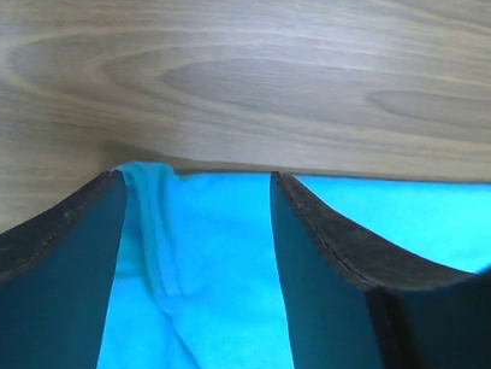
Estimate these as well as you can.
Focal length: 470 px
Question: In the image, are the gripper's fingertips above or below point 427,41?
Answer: Below.

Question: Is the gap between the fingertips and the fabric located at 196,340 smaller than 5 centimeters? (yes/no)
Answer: No.

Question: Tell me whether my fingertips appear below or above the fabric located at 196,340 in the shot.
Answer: Above.

